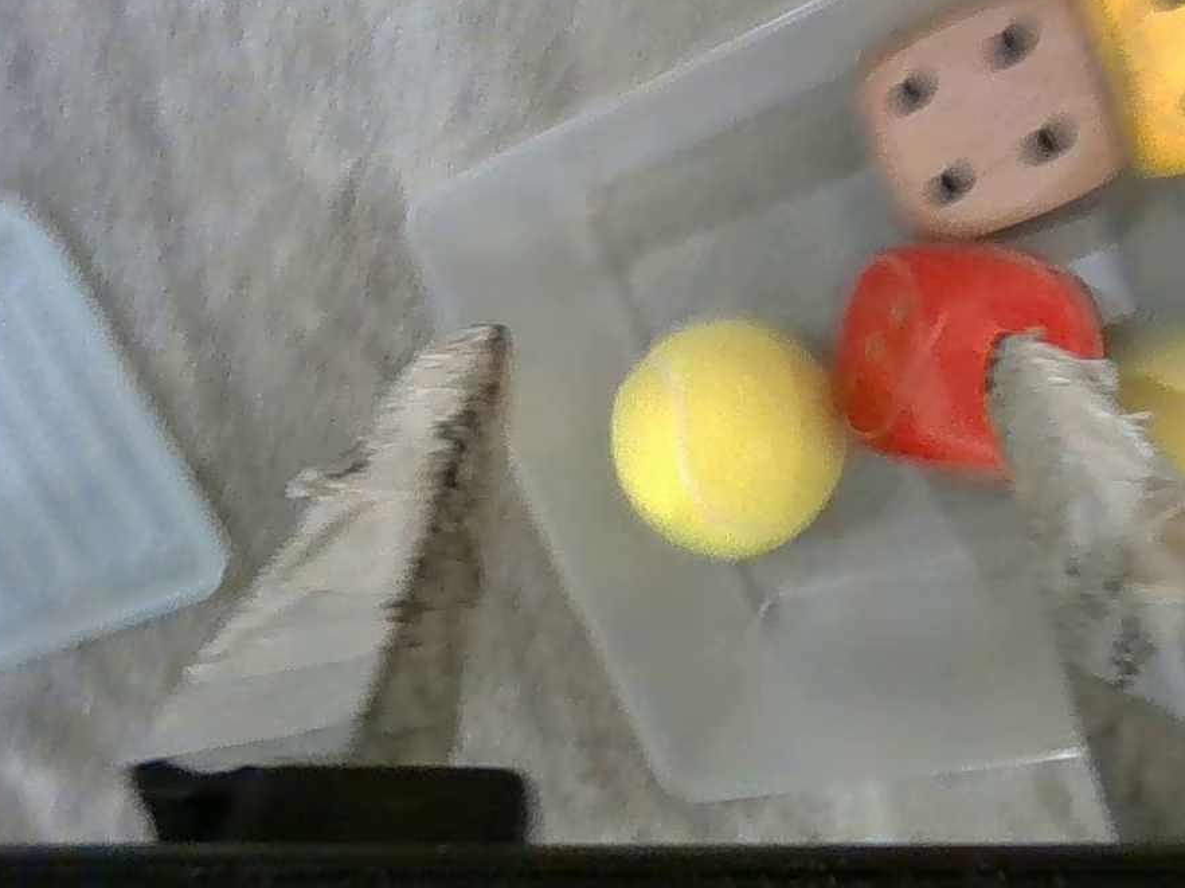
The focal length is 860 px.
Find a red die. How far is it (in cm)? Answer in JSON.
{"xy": [939, 337], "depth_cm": 20.9}
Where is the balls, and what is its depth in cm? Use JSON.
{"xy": [726, 437], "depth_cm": 22.6}
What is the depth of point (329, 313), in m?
0.339
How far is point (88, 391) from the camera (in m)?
0.399
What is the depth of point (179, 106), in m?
0.338
